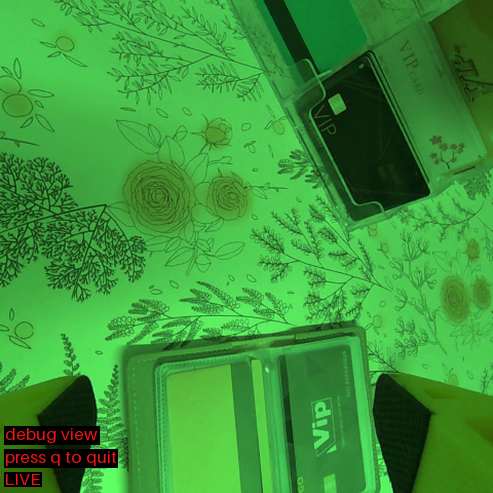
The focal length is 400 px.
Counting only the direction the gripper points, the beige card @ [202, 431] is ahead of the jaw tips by 0.064 m.
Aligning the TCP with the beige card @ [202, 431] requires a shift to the left.
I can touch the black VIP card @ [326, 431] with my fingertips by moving 0.055 m to the right, 0.124 m down and 0.090 m forward.
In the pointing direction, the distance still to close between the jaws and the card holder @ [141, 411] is 0.063 m.
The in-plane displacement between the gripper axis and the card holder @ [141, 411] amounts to 0.042 m to the left and 0.077 m down.
